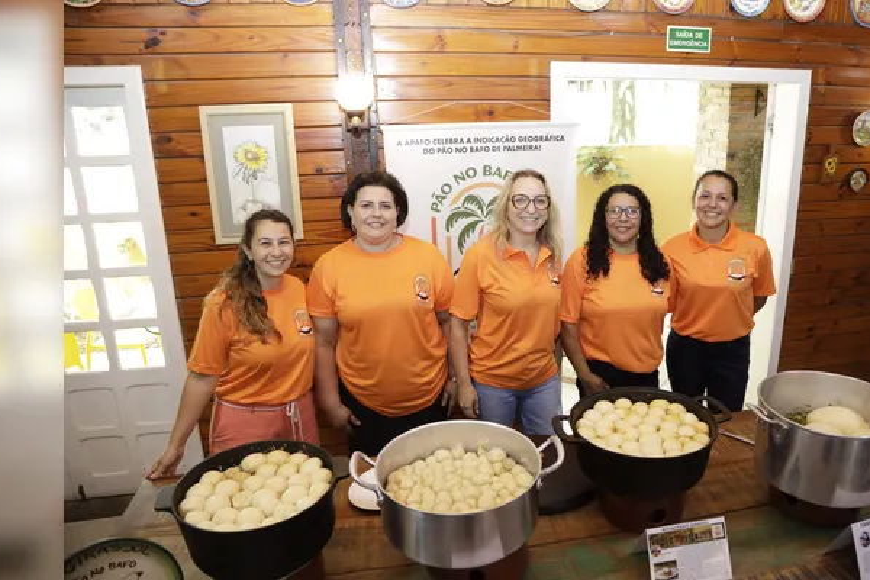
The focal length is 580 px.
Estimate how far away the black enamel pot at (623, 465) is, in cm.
125.7
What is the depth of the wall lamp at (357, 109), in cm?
294.1
